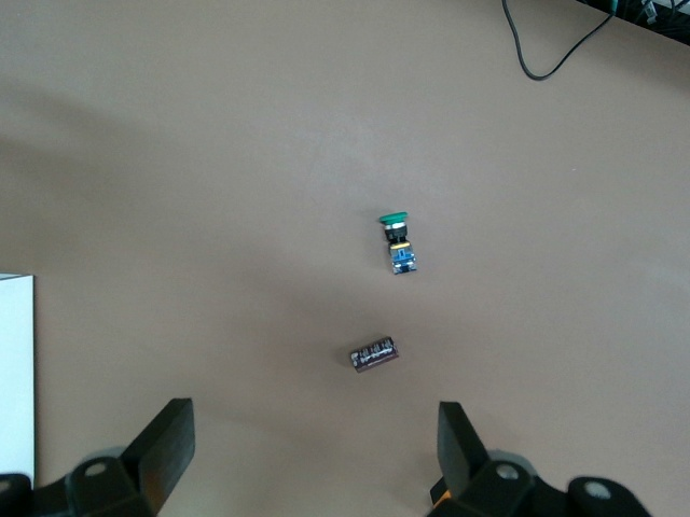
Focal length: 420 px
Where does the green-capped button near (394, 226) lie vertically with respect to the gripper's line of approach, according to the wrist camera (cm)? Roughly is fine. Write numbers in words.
up six centimetres

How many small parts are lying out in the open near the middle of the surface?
There are two small parts lying there.

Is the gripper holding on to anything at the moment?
No, nothing

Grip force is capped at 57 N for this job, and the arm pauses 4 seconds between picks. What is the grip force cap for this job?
57 N

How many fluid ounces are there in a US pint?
There are 16 US fluid ounces in a US pint.

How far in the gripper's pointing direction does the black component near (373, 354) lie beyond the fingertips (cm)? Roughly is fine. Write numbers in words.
thirty-nine centimetres

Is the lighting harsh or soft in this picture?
The lighting is fairly soft, with faint, blurry shadows on the surface.

